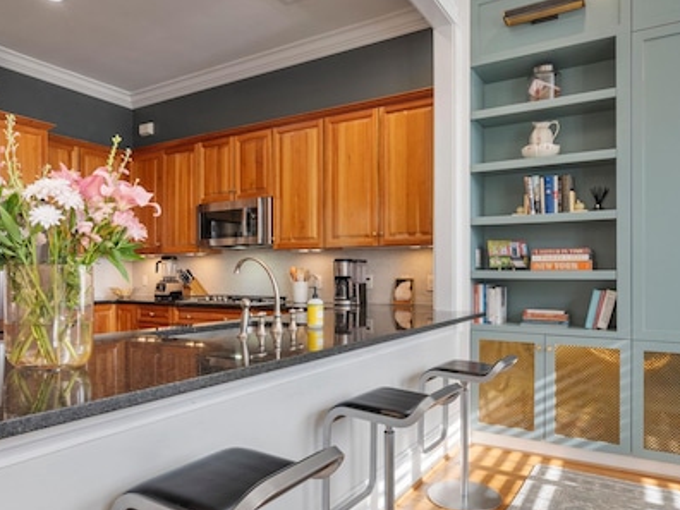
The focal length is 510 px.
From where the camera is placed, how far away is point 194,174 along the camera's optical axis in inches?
192

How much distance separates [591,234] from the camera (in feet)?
10.7

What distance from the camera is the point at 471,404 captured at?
328cm

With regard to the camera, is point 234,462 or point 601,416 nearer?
point 234,462

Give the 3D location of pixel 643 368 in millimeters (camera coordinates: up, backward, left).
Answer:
(-647, -2816, -1720)

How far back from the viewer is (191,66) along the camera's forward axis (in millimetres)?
4849

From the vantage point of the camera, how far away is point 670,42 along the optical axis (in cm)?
285

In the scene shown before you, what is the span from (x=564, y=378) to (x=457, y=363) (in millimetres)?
887

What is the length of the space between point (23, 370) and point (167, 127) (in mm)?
4501

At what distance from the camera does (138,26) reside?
4079mm

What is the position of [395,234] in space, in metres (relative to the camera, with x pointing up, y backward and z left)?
(0.14, -3.76, -0.41)

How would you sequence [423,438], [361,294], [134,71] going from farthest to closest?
[134,71] > [361,294] > [423,438]

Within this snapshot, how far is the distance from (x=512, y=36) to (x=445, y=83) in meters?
0.50

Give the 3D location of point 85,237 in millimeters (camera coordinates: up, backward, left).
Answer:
(39, -1247, 619)

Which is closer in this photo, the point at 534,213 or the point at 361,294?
the point at 534,213

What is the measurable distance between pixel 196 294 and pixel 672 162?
4.22 m

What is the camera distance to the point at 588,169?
130 inches

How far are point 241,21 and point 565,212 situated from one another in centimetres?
278

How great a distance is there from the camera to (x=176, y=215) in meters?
4.99

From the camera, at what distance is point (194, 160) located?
4.89m

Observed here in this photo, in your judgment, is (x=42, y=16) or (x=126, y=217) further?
(x=42, y=16)

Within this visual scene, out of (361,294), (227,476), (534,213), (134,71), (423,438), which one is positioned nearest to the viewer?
(227,476)

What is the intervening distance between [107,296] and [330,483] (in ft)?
13.3
